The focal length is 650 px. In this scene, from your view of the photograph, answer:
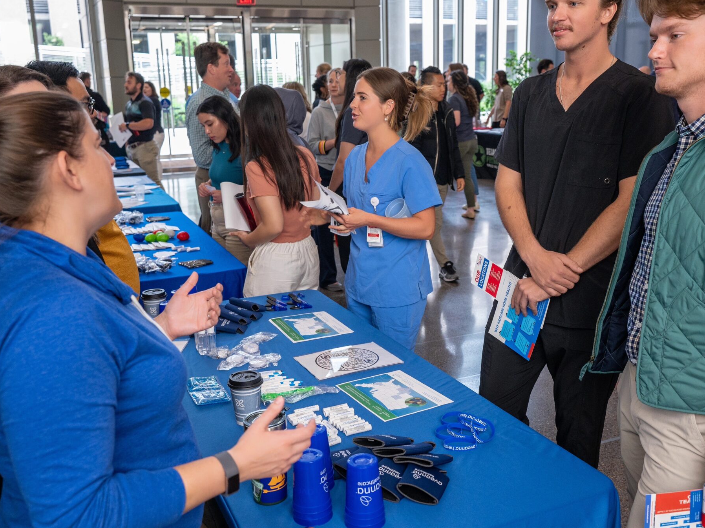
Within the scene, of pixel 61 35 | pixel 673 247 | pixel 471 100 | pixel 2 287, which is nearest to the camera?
pixel 2 287

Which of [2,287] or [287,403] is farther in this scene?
[287,403]

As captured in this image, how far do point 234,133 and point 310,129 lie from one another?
1.79 meters

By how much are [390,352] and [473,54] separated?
45.9 ft

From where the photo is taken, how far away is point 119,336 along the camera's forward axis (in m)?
1.00

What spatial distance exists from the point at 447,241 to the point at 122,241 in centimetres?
471

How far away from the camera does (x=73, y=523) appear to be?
91cm

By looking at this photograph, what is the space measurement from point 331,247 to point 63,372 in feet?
14.9

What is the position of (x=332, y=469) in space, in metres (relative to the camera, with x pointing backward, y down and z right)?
(-1.32, 0.41, -0.04)

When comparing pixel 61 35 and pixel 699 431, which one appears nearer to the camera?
pixel 699 431

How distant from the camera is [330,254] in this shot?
5449mm

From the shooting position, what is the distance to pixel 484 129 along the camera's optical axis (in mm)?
11337

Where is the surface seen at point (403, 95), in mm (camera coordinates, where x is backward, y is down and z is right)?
(-2687, -700, 211)

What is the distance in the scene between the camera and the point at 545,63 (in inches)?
373

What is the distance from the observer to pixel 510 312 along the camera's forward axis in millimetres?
2101

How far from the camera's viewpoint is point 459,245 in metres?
6.62

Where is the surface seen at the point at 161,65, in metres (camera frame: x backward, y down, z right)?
(-12.04, -3.64, -3.49)

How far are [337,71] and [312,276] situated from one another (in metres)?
3.59

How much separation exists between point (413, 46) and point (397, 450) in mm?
13810

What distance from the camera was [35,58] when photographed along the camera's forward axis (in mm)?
11895

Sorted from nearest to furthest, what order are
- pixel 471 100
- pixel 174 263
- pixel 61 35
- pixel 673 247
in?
pixel 673 247 < pixel 174 263 < pixel 471 100 < pixel 61 35

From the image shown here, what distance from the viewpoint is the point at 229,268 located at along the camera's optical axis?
327 cm

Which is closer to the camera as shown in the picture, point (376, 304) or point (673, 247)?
point (673, 247)
